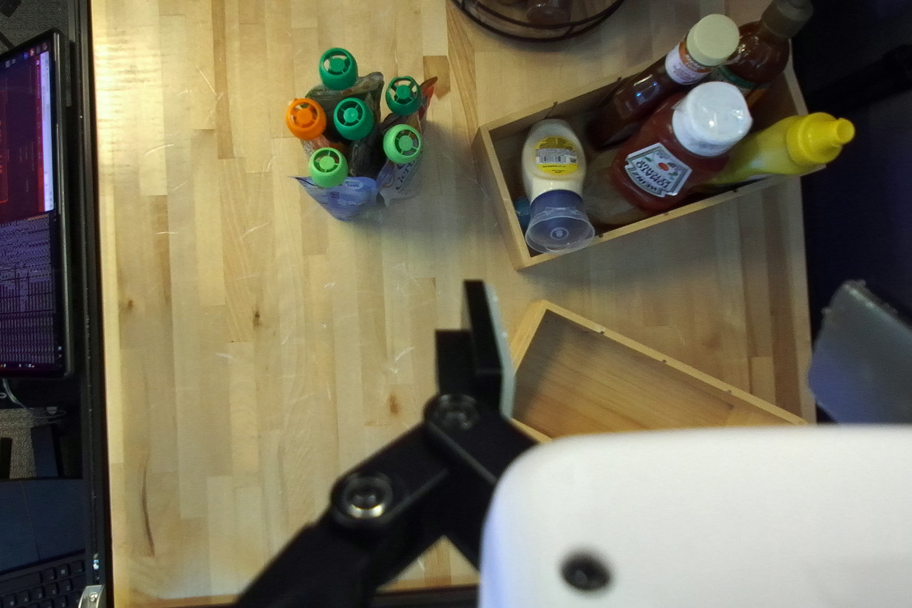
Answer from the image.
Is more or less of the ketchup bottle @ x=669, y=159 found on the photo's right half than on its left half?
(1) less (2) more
(2) more
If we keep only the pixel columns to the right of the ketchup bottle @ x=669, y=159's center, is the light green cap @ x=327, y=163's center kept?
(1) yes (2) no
(2) no
